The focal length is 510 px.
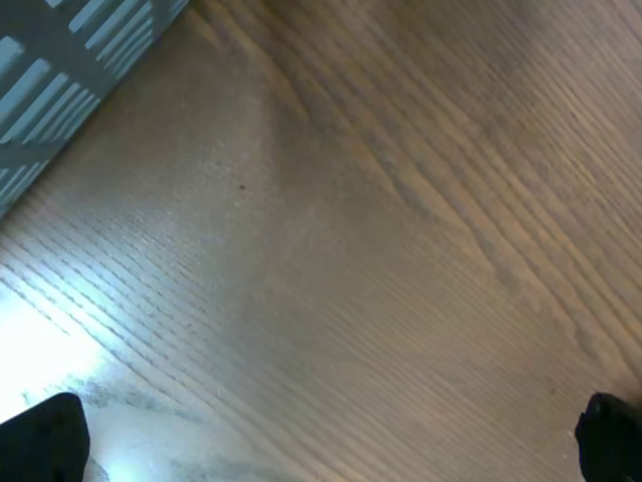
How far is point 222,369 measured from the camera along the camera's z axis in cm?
31.0

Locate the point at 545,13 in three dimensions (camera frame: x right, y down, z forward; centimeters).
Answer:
(14.6, -14.8, 32.8)

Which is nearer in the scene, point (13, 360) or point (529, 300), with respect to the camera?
point (13, 360)

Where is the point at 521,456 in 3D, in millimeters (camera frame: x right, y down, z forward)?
(146, 156, 365)

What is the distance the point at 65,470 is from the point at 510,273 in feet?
1.014

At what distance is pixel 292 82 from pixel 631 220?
0.261m

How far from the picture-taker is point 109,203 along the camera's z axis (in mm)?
284

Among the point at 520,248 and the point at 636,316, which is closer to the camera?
the point at 520,248

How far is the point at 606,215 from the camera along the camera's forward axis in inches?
14.03

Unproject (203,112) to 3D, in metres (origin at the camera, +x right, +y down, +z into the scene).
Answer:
(-0.066, -0.073, 0.289)

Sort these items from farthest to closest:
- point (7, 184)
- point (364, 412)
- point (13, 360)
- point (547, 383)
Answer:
point (547, 383) > point (364, 412) > point (13, 360) > point (7, 184)

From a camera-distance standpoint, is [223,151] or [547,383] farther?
[547,383]

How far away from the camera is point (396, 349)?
0.333 metres

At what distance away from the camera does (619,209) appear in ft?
1.175

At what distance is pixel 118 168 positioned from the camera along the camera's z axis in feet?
0.929

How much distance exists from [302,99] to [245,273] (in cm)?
10.8

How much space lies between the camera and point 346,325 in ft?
1.061

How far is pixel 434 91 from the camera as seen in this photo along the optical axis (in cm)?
31.7

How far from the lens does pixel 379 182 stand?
1.037 feet

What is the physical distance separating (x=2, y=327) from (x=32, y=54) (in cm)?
19.8

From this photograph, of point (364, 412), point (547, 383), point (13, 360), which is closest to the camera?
point (13, 360)

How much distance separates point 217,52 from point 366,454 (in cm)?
26.8

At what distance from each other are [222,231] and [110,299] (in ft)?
0.240
